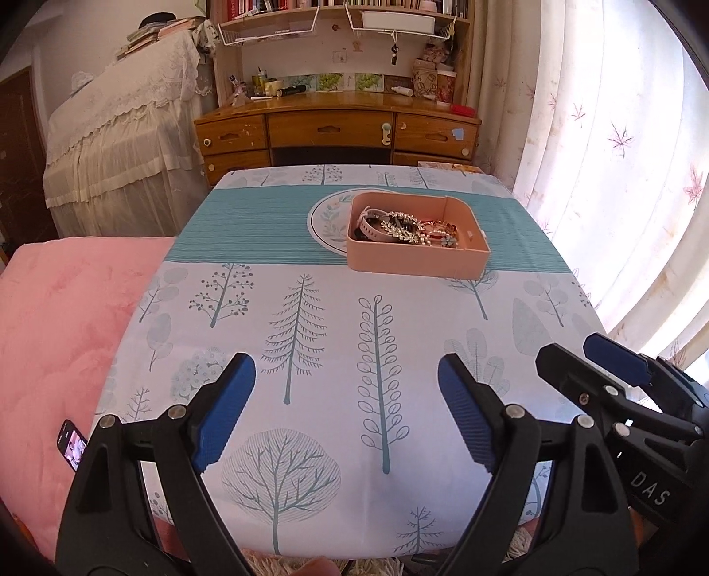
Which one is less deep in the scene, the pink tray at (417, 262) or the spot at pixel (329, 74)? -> The pink tray at (417, 262).
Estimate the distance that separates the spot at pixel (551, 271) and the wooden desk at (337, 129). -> 88.9 cm.
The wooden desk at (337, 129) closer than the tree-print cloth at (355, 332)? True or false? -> False.
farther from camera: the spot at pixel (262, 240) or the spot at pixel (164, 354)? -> The spot at pixel (262, 240).
